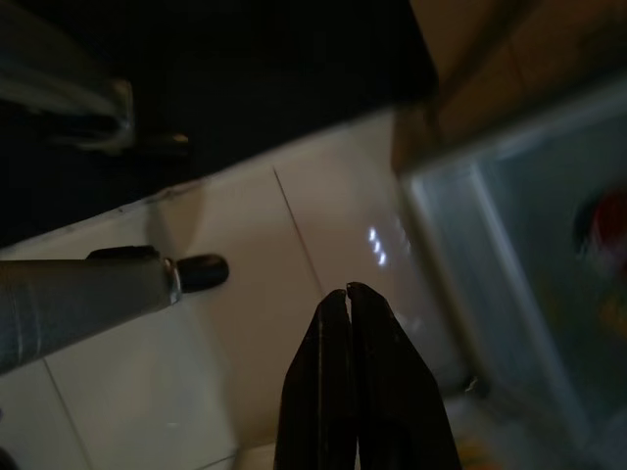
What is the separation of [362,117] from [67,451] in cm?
90.6

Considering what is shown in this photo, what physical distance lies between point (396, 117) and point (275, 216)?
33.9cm

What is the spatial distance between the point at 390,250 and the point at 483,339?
0.836 ft

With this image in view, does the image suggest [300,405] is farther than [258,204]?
No

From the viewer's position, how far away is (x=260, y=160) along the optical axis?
2.729 ft

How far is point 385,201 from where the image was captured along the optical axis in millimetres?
852

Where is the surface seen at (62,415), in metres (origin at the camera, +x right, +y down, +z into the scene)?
(-0.500, 0.384, 0.786)

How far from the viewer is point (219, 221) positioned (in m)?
0.823

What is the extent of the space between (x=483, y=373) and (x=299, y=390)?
700 mm

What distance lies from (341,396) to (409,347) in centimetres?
2.0

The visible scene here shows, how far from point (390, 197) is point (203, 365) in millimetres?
526

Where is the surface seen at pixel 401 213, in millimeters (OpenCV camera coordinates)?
(186, -22, 838)

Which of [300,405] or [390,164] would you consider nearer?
[300,405]

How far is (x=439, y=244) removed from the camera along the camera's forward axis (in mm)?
655

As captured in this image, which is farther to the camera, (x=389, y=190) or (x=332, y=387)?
(x=389, y=190)

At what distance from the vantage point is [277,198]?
0.836 meters

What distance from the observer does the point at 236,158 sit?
32.52 inches

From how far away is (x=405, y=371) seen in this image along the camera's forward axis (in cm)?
7.5

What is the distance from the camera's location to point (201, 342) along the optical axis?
81.3 cm

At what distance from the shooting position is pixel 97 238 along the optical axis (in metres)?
0.797

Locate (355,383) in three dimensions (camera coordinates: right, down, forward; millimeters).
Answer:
(8, 30, 74)
